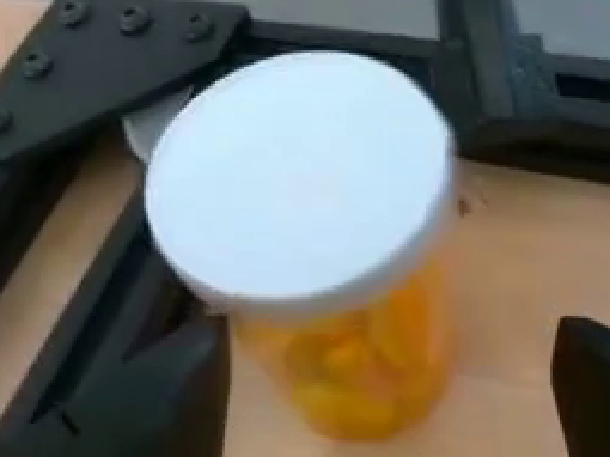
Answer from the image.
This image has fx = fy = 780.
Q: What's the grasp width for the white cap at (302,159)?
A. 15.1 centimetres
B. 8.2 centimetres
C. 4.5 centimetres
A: C
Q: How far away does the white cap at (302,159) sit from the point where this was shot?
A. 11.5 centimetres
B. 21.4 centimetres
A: A
